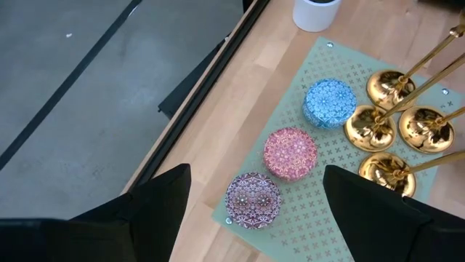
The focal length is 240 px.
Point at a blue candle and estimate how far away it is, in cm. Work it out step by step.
Position in the image: (330, 102)
Endpoints: (303, 103), (356, 103)
Size in the image = 356 - 303 = 53 px
Physical size: about 6.6 cm
Depth = focal length * physical size / size in the image = 240 * 6.6 / 53 = 29.9 cm
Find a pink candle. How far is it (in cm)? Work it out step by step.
Position in the image: (290, 151)
Endpoints: (264, 154), (317, 154)
Size in the image = 317 - 264 = 53 px
Physical size: about 6.2 cm
Depth = focal length * physical size / size in the image = 240 * 6.2 / 53 = 28.1 cm
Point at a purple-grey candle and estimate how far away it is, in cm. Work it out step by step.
Position in the image: (253, 198)
Endpoints: (253, 172), (253, 228)
Size in the image = 228 - 172 = 56 px
Physical size: about 6.1 cm
Depth = focal length * physical size / size in the image = 240 * 6.1 / 56 = 26.1 cm
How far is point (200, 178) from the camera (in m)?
0.454
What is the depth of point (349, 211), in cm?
8.5
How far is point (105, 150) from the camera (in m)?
1.413
